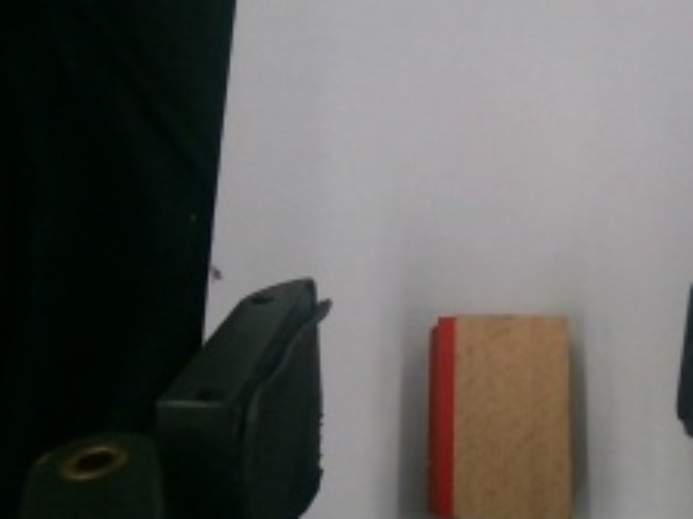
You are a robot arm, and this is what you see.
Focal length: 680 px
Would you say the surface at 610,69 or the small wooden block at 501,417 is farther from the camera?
the surface at 610,69
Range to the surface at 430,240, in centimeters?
14.2 cm
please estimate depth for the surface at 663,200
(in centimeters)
13.2 cm
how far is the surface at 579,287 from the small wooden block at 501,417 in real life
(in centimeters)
3.5 cm
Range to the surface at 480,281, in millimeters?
137 mm
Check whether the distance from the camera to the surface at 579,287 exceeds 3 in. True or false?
true
